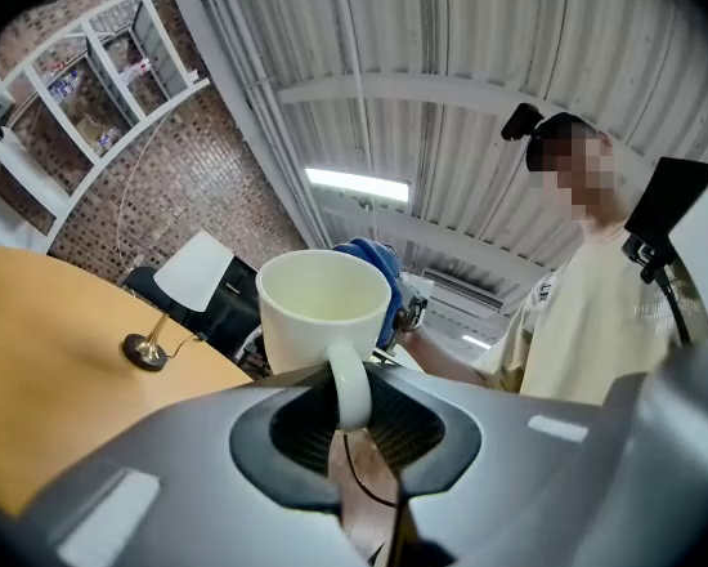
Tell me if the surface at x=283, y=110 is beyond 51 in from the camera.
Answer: yes
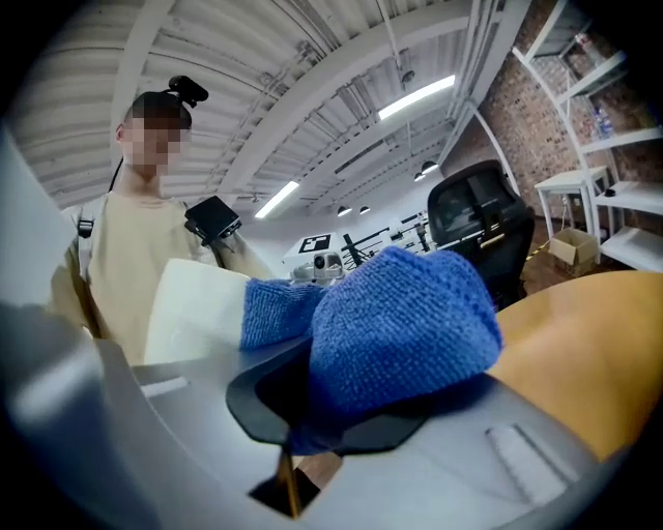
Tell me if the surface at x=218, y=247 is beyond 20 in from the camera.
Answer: no
